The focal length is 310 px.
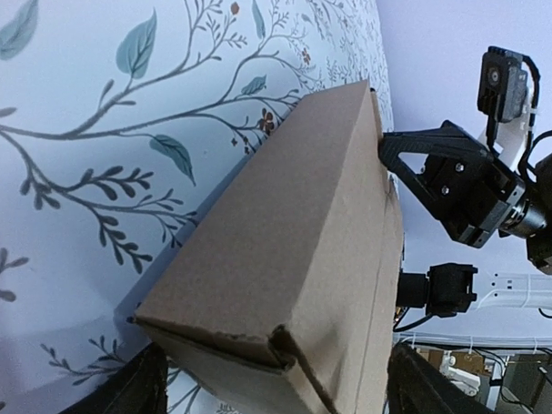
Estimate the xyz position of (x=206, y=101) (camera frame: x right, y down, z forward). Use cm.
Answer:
(-3.0, -4.6, 12.7)

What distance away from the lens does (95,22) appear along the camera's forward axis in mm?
78

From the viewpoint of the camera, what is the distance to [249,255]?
0.09 m

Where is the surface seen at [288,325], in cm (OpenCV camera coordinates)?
(0.3, 2.6, 6.4)

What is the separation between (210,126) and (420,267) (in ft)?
2.31

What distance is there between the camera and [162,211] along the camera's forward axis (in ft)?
0.35

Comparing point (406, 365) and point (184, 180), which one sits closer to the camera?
point (406, 365)

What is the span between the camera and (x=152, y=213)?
104 mm

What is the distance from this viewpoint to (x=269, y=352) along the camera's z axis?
0.06m

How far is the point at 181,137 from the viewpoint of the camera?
0.12 metres

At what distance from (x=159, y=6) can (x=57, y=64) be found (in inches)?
2.03

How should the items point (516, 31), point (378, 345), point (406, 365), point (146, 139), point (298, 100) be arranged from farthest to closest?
point (516, 31) → point (298, 100) → point (378, 345) → point (146, 139) → point (406, 365)

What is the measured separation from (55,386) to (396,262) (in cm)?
20.9

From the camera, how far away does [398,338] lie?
0.72 meters

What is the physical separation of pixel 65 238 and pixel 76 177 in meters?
0.02

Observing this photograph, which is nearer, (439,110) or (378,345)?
(378,345)

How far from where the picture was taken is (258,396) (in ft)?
0.28

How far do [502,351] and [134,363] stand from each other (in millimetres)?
863

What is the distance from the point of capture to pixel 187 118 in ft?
0.39

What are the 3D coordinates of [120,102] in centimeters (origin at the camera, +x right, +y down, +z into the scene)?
(-5.2, -3.5, 9.1)

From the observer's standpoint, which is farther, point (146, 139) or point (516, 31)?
point (516, 31)

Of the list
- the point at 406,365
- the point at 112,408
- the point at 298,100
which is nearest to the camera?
the point at 112,408

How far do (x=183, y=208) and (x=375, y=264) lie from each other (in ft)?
0.31
